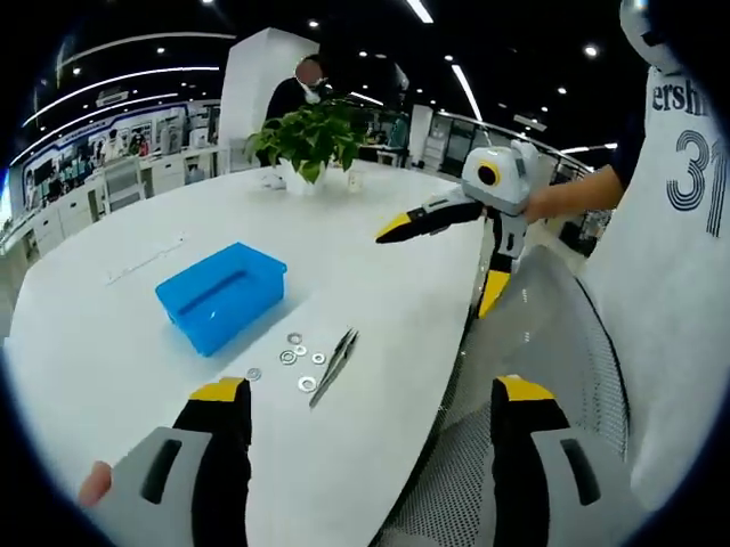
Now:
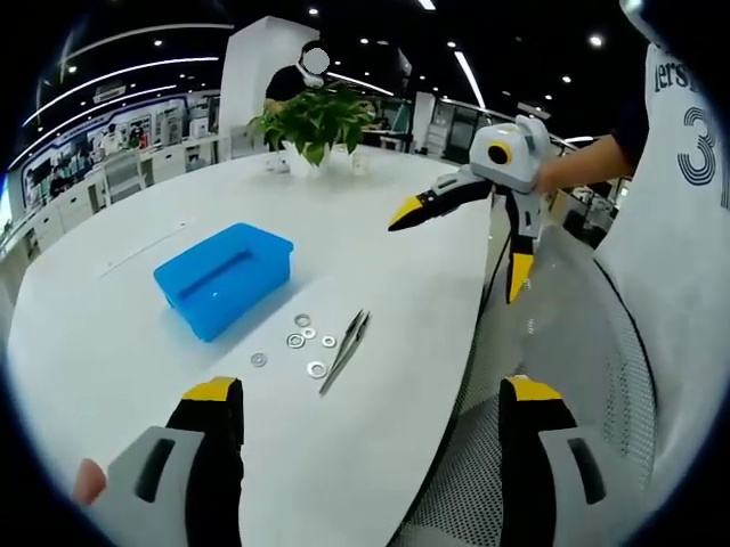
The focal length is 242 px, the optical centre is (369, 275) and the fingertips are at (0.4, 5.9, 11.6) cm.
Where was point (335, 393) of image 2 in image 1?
[323, 407]
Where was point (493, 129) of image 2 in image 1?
[484, 150]
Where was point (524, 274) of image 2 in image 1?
[497, 291]
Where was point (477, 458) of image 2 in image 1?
[455, 470]
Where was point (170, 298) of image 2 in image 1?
[171, 314]
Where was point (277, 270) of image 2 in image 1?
[271, 290]
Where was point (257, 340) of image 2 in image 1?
[252, 355]
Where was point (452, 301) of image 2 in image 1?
[438, 322]
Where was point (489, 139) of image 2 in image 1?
[480, 159]
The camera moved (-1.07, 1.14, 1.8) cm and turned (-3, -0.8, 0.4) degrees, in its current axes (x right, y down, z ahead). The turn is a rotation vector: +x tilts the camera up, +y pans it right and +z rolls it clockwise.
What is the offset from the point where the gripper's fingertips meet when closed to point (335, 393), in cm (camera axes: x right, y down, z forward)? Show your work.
Same point in image 1: (323, 407)
Lens distortion: too large to triangulate
Depth by eye ≈ 20.6 cm
Right of the camera ≈ -3.2 cm
Down from the camera ≈ 11.0 cm
From the fingertips = (right, down, depth) - fingertips = (-3.2, 11.0, 20.6) - (0.4, 5.9, 11.6) = (-3.6, 5.1, 9.0) cm
Would the fingertips close on that exact spot? no
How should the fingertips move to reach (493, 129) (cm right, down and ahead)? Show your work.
Same point in image 1: (484, 150)
Lens distortion: too large to triangulate
Depth by eye ≈ 18.9 cm
Right of the camera ≈ 12.7 cm
Down from the camera ≈ -15.0 cm
From the fingertips = (right, down, depth) - fingertips = (12.7, -15.0, 18.9) - (0.4, 5.9, 11.6) = (12.3, -20.9, 7.3) cm
Would the fingertips close on that exact spot? no
